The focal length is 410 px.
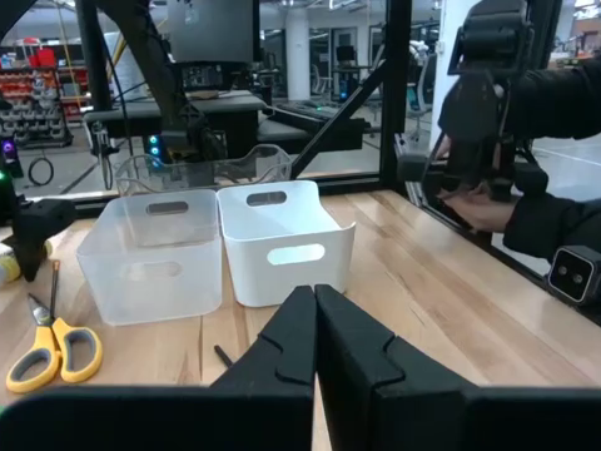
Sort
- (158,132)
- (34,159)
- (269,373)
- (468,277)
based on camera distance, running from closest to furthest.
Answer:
1. (269,373)
2. (468,277)
3. (158,132)
4. (34,159)

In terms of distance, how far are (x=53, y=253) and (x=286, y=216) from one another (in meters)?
0.35

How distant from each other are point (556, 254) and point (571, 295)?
0.04 meters

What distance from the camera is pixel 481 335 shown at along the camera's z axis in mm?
378

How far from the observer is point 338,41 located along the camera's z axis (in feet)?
15.01

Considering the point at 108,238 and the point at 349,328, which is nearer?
the point at 349,328

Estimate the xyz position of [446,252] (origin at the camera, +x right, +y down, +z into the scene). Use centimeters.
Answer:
(19.0, 3.5, 54.1)

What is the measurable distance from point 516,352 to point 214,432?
383 mm

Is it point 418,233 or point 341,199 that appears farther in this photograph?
point 341,199

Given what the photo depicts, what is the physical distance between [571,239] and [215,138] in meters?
0.55

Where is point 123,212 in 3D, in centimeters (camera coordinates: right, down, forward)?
(-23.7, -1.8, 53.0)

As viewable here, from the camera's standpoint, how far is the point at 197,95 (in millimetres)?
1209

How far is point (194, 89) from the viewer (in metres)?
1.23

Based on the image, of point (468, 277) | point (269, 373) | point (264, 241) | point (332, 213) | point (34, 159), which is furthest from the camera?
point (34, 159)

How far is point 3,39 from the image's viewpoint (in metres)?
0.42

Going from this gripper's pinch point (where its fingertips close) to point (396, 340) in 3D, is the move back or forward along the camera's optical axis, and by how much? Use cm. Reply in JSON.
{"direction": "back", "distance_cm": 3.5}

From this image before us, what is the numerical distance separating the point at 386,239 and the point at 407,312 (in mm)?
184

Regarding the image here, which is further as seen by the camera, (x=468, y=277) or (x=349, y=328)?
(x=468, y=277)

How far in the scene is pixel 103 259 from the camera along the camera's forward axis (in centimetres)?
37.2

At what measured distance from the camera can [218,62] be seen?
1.06 meters

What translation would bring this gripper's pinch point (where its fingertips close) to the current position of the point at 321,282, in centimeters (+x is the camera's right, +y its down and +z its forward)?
(1.7, 3.9, 31.7)

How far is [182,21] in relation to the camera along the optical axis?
118.3 centimetres

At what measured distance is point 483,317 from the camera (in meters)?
0.40

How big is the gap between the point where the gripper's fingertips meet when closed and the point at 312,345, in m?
0.04

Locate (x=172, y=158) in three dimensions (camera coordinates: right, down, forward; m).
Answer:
(-0.227, -0.118, 0.706)

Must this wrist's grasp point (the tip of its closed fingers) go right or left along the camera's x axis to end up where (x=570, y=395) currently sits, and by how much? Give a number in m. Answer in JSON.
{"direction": "right", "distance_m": 0.020}

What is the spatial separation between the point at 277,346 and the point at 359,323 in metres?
0.02
